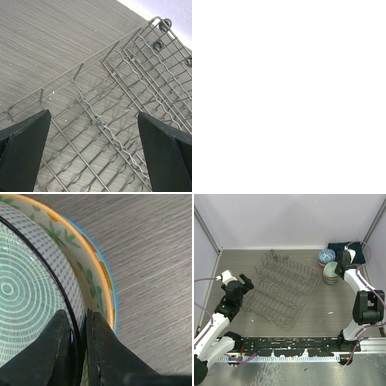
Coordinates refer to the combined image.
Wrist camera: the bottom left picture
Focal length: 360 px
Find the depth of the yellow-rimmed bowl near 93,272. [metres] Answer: 0.155
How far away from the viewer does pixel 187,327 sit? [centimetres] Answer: 26.6
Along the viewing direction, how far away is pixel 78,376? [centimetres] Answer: 13.1
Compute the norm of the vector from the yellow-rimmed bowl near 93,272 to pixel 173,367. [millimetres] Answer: 142
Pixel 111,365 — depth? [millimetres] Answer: 89
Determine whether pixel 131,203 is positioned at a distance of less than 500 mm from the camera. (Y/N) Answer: Y
